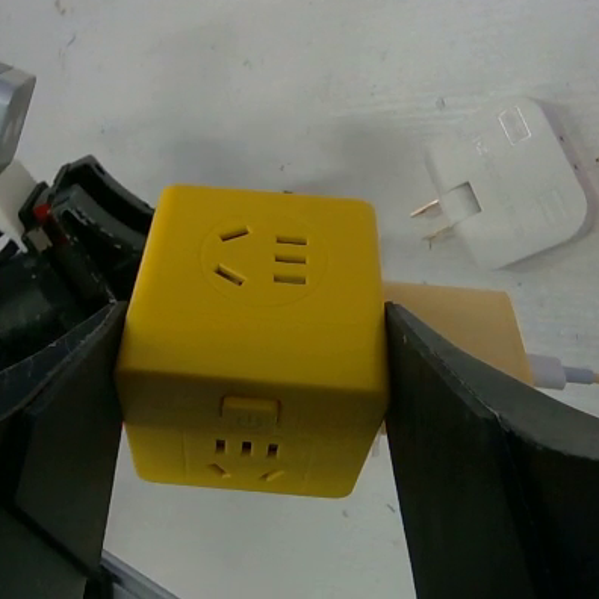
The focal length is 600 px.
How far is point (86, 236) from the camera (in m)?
0.243
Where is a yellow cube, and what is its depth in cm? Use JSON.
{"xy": [253, 380], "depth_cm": 12.1}
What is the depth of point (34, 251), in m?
0.245
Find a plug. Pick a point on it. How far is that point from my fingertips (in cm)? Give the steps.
Where the fingertips would meet: pixel (254, 318), depth ≈ 14.9 cm
Plug: pixel (512, 198), depth ≈ 24.3 cm
Forward = object depth − fingertip depth = 24.3 − 14.9 = 9.4 cm
Right of the fingertips ≈ 10.5 cm
Down from the fingertips ≈ -3.8 cm
Total distance = √(forward² + right² + down²) = √(9.4² + 10.5² + (-3.8)²) = 14.6 cm
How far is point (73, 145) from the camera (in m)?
0.497
